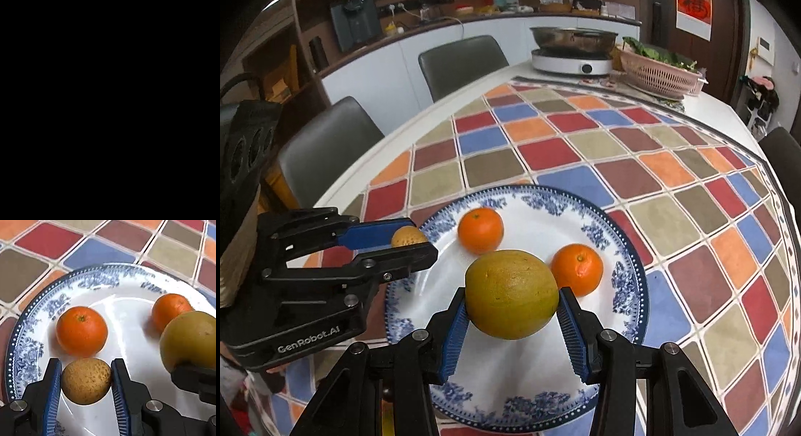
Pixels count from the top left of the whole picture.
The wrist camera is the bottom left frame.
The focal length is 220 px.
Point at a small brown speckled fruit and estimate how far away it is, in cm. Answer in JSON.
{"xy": [86, 381], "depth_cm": 10.0}
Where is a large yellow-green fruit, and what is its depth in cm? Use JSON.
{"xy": [194, 341], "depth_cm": 11.9}
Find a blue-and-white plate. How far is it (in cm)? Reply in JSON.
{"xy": [31, 337], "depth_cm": 17.3}
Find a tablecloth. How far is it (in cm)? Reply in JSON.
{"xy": [34, 227], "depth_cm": 28.6}
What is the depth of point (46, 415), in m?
0.074
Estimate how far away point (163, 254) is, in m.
0.280
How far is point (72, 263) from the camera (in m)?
0.247
